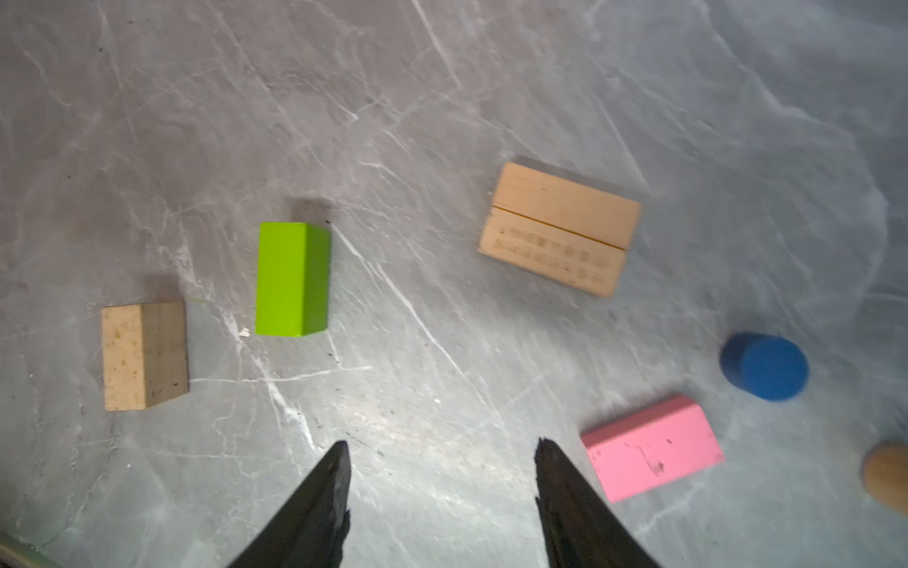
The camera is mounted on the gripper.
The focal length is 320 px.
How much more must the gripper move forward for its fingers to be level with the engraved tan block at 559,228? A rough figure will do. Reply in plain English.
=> Estimated 10 centimeters.
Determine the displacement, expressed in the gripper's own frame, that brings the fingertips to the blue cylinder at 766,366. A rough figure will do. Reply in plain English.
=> It's 16 centimeters right, 2 centimeters down and 6 centimeters forward.
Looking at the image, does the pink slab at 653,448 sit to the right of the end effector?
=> yes
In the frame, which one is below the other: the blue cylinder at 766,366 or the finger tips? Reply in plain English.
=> In the frame, the finger tips are below the blue cylinder at 766,366.
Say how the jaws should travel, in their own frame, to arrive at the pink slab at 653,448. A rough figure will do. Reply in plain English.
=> In the gripper frame, the offset from the fingertips to the pink slab at 653,448 is 11 centimeters right, 6 centimeters down and 5 centimeters forward.
